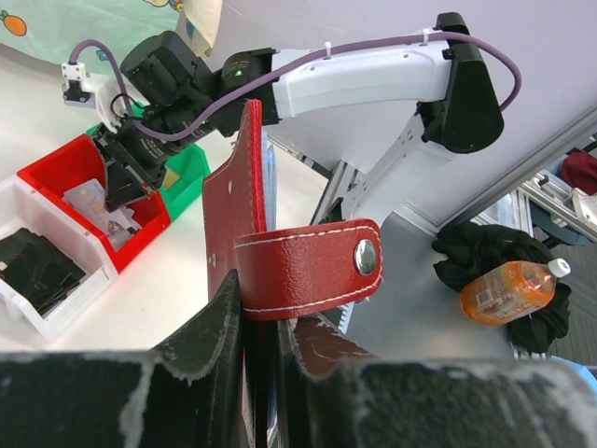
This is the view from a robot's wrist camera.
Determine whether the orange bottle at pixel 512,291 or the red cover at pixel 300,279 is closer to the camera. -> the red cover
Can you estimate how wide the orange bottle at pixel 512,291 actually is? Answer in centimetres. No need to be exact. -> 10 cm
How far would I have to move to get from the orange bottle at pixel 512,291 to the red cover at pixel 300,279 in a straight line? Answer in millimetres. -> 797 mm
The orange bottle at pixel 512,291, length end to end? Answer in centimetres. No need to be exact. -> 20 cm
